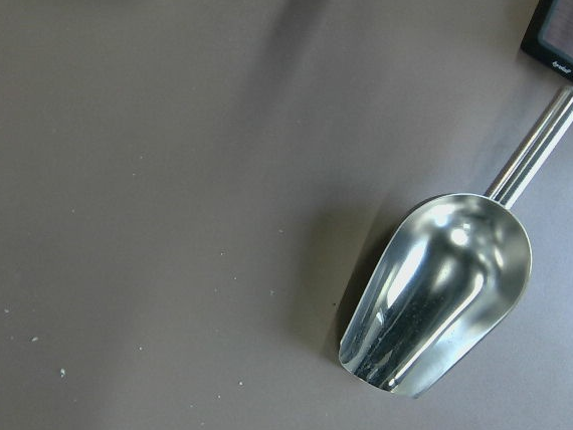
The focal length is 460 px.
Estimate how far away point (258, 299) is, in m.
0.32
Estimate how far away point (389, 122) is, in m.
0.34
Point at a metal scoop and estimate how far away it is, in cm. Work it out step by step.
Position in the image: (449, 275)
Opposite edges: (433, 199), (523, 288)
Apparent size = √((523 − 433)² + (288 − 199)²) = 127 px
Real size ≈ 8.6 cm
Depth = focal length × real size / apparent size = 460 × 8.6 / 127 = 31.1 cm
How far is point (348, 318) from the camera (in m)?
0.33
